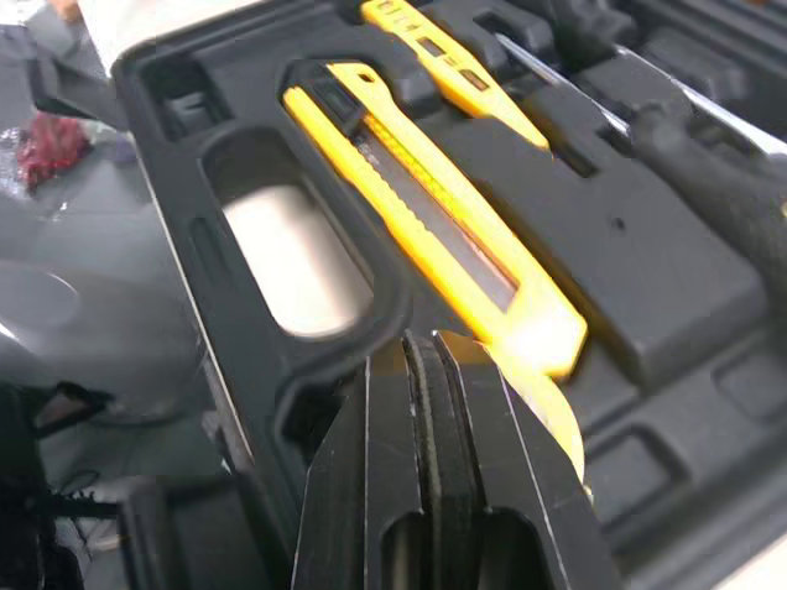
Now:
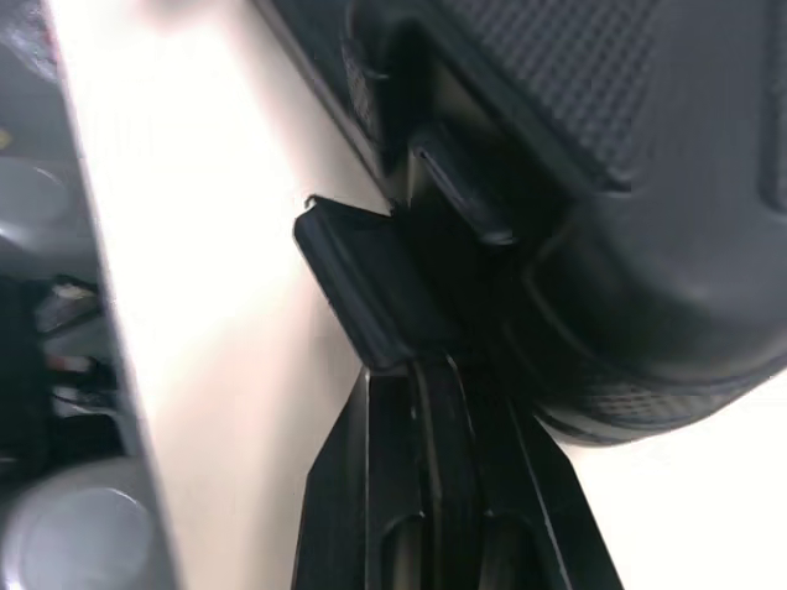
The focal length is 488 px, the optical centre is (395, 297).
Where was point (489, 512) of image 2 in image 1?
on the gripper
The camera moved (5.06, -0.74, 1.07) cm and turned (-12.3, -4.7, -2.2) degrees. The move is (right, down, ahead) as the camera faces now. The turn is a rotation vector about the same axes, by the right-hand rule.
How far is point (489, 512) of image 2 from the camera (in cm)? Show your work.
Same point in image 1: it moves with the camera, so can't triangulate
Depth ≈ 5.5 cm
